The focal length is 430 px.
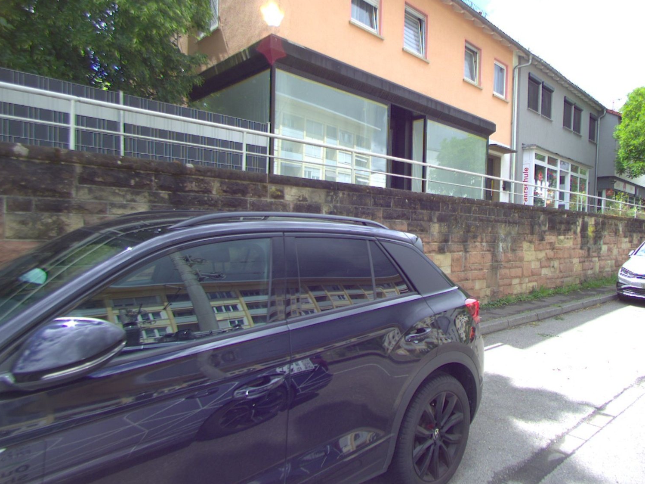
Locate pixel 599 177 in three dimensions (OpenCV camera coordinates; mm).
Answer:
(14895, -3350, 22034)

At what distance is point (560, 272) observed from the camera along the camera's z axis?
9.36 metres

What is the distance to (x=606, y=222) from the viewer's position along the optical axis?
1111cm

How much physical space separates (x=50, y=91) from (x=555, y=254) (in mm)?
9332

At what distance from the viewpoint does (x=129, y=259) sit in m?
1.49

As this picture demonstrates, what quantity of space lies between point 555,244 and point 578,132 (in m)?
13.9

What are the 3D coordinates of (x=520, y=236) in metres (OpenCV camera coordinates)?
(3.85, -0.10, 8.07)

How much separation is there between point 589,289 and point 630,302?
3.10ft

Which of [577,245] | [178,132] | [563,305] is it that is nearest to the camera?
[178,132]

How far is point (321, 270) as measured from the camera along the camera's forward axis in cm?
311

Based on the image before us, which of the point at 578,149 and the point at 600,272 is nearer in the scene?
the point at 600,272

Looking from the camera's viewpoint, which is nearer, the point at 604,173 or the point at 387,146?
the point at 387,146

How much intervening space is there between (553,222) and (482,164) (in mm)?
4767

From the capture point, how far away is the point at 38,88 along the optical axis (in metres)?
3.57

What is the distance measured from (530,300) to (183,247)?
7.84 m

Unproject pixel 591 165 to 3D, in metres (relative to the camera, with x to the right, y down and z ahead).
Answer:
(13.25, -3.64, 20.19)

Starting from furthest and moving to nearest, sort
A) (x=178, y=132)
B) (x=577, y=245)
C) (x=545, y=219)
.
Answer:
(x=577, y=245) > (x=545, y=219) > (x=178, y=132)

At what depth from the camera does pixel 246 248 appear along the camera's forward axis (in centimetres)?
182

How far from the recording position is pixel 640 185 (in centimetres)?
2586

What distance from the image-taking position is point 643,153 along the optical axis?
16.5 m

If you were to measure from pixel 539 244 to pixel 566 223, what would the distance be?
1364mm

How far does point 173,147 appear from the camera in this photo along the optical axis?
6914 millimetres

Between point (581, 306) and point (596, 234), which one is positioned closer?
point (581, 306)
